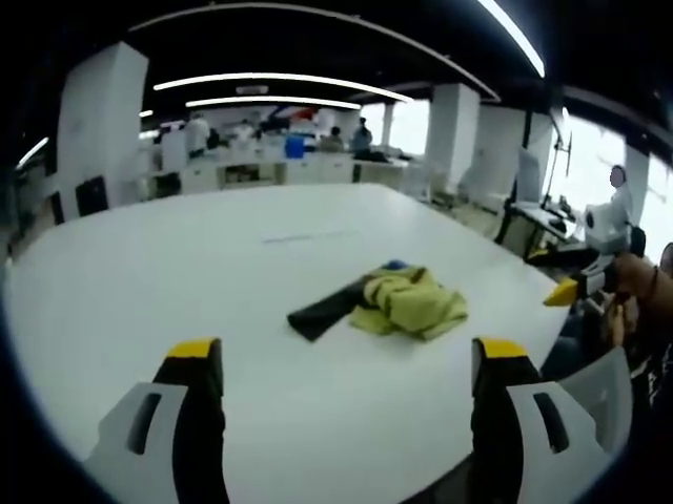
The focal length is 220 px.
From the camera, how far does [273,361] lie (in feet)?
0.81

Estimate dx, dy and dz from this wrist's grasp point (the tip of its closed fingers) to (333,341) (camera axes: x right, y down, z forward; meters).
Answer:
(-0.013, 0.082, 0.168)

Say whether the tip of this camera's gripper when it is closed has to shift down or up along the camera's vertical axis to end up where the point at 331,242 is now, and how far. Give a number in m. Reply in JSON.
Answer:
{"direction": "up", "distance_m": 0.062}

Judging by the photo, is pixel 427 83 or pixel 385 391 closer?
pixel 385 391

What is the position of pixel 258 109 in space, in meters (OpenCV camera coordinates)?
(-2.474, -3.902, 5.149)

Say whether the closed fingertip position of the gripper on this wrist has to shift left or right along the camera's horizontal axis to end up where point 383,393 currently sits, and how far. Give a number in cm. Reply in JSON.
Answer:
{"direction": "right", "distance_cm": 4.8}

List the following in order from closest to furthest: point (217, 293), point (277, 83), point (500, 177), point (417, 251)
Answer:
point (217, 293) < point (417, 251) < point (500, 177) < point (277, 83)

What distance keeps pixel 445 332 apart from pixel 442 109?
15.520 ft

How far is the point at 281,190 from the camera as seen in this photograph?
100.3 centimetres

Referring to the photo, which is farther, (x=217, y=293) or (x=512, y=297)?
(x=512, y=297)

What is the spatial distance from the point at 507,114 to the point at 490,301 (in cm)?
502.4

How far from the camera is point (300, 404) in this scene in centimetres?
19.9

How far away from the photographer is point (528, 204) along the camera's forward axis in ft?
2.29

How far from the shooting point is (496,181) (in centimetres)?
371.0

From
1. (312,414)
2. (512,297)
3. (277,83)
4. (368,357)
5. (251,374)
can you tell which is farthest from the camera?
(277,83)

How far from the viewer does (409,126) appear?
494.9cm

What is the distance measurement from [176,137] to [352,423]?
8.337 ft

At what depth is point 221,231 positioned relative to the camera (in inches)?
22.00

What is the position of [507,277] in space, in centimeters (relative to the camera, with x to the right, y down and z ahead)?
(43.4, 8.3, 47.8)

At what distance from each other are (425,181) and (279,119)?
15.674 feet

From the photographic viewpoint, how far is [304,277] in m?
0.42

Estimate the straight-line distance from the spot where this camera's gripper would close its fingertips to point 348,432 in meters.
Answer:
0.15

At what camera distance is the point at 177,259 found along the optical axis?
41.1cm

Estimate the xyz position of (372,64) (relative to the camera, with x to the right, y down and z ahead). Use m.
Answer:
(0.561, -3.690, 3.386)

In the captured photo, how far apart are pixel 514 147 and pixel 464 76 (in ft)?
5.68

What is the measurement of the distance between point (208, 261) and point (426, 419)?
48.7 centimetres
